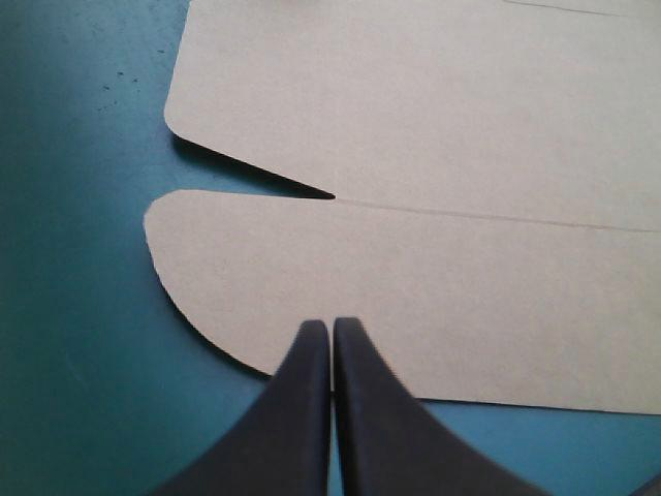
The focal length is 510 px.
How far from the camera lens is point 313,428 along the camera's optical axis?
7.4 centimetres

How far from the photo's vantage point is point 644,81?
0.344m

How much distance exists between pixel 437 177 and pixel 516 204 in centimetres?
4.6

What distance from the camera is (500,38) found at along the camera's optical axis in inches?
13.64

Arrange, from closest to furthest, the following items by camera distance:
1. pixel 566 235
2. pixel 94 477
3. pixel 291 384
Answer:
pixel 291 384
pixel 94 477
pixel 566 235

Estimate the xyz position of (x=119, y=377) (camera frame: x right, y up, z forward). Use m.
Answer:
(-0.089, -0.067, 0.221)

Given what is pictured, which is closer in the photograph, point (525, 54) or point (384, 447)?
point (384, 447)

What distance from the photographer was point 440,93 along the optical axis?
1.044 feet

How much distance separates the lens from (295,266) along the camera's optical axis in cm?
25.4

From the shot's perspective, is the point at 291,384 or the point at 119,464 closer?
the point at 291,384

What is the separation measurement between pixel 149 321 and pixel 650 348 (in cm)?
24.2

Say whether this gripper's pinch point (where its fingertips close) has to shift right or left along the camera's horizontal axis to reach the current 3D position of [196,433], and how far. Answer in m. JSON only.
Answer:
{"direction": "left", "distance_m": 0.056}

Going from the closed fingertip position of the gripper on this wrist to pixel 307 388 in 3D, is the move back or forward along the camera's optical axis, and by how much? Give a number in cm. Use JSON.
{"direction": "back", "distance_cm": 3.4}

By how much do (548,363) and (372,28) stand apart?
22.8 centimetres

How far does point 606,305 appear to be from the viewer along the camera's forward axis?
0.264 m

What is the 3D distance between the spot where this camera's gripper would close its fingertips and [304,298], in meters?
0.127

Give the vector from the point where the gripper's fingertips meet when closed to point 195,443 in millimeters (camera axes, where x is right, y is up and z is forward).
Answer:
(-55, -60, 92)

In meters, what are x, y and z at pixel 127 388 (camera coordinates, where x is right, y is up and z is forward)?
(-0.085, -0.071, 0.219)

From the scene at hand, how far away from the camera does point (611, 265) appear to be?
0.275 m

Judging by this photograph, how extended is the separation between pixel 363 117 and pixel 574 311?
0.155 meters

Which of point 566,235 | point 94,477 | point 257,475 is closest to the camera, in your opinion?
point 257,475

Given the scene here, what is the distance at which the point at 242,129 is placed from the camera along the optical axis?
0.288 meters

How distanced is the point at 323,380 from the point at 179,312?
0.535 feet

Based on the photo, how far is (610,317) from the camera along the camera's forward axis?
261 mm

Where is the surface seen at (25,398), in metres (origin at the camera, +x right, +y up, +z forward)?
(-0.124, -0.073, 0.213)

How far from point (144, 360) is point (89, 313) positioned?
0.034m
